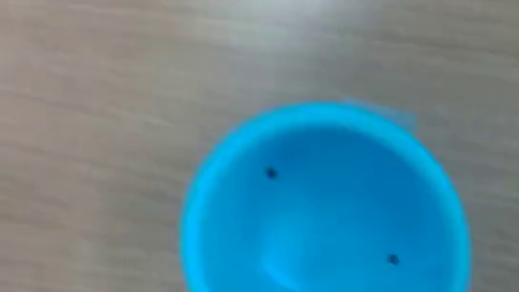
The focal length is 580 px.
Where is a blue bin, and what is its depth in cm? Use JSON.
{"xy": [325, 243], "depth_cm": 27.2}
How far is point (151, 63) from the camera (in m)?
0.27
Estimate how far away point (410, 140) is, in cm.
19.0
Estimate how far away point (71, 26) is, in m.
0.27
